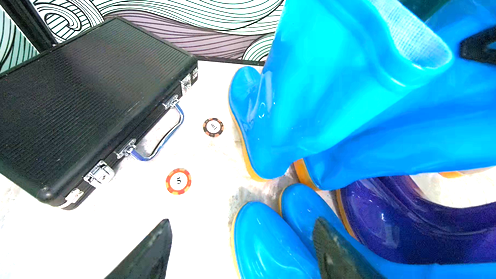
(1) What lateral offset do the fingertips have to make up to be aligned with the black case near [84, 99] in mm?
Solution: left: 238 millimeters
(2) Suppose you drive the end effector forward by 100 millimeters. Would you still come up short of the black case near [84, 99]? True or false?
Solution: true
